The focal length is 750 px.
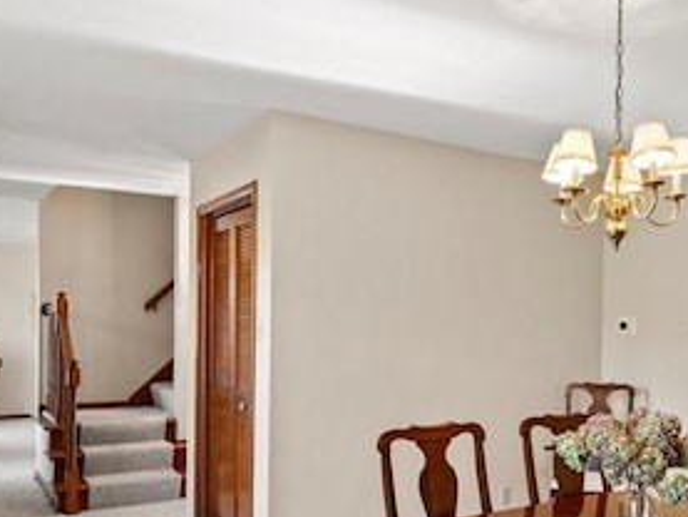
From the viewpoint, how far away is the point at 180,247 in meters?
5.94

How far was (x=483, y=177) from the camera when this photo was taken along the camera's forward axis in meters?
4.47

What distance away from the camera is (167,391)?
6712 mm

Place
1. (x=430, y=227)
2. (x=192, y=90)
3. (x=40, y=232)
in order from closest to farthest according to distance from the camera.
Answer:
(x=192, y=90)
(x=430, y=227)
(x=40, y=232)

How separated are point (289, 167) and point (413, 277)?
35.7 inches

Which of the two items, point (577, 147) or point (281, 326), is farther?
point (281, 326)

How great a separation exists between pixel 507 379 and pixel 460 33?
2.34m

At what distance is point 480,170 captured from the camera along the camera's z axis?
4465 millimetres

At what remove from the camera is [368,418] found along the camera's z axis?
3978 mm

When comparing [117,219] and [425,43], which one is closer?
[425,43]

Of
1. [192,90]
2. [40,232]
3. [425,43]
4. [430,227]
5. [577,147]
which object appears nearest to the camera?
[577,147]

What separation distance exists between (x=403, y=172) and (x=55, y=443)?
335 centimetres

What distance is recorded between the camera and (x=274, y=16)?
9.03 feet

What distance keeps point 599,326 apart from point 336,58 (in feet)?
8.99

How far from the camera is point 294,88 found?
3481 millimetres

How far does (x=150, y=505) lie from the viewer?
5572mm

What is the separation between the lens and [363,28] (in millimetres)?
2803

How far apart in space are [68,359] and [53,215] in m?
1.94

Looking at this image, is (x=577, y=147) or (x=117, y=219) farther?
(x=117, y=219)

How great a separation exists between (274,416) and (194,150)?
6.07 ft

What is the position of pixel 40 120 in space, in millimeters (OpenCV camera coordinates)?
(-1519, -688, 4265)

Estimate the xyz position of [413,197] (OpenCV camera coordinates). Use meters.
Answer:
(0.41, -0.33, 4.21)

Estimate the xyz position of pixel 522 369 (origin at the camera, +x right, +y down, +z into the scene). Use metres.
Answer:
(1.12, 0.69, 4.52)
